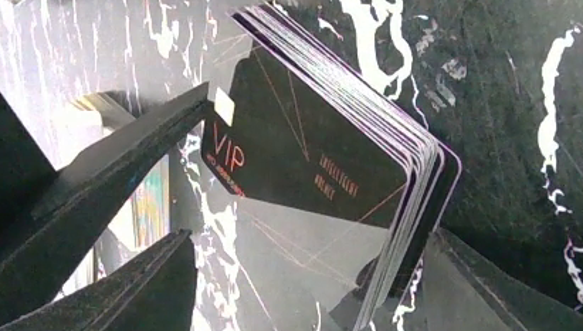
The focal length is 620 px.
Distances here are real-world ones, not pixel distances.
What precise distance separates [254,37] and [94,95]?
18.1cm

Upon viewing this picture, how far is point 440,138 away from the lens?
0.144 metres

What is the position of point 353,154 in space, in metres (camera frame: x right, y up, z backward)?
(0.016, 0.003, -0.151)

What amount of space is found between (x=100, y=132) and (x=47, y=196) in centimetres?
9.6

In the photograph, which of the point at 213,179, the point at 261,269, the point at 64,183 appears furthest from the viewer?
the point at 213,179

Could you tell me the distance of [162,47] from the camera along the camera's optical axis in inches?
10.42

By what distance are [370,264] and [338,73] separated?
0.050 metres

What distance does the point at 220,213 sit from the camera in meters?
0.248

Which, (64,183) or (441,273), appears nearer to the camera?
(441,273)

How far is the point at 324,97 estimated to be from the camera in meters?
0.157

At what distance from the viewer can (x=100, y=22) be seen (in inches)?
12.75

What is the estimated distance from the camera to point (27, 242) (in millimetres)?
175

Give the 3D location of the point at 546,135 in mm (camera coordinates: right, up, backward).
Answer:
(51, 6, -120)

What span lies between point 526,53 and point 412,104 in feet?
0.113

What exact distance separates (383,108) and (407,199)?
23 mm

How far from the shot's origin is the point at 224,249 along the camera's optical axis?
250mm

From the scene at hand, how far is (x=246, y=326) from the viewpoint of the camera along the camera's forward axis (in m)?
0.249

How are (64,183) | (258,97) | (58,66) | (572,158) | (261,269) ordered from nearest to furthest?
(572,158)
(258,97)
(64,183)
(261,269)
(58,66)

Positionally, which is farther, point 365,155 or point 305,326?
point 305,326

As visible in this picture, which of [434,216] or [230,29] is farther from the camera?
[230,29]

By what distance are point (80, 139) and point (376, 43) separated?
21.1 cm

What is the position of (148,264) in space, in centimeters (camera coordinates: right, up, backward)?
(-2.7, -1.9, -11.6)

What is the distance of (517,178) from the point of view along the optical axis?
12.8 centimetres
